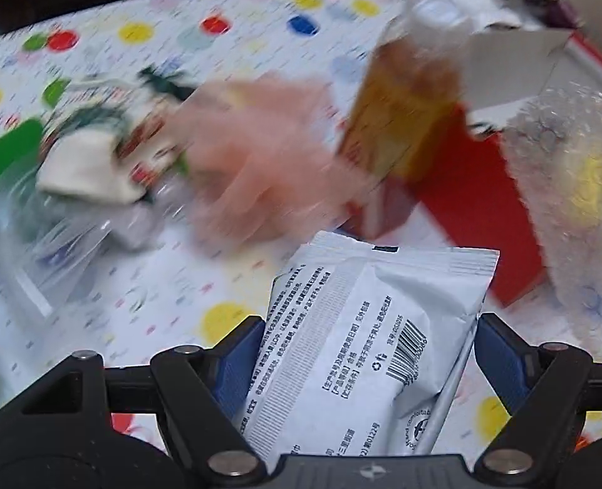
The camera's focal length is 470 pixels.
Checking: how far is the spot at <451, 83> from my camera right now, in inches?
Estimated at 10.4 inches.
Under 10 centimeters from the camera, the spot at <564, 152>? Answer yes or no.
no
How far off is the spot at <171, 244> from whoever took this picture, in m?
It's roughly 0.344 meters from the lens.
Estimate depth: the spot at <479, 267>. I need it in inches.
The spot at <479, 267> sits about 5.8 inches away.
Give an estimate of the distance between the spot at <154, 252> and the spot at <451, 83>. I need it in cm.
Around 23.7 centimeters.
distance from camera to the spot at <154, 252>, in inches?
I'd estimate 13.3 inches.
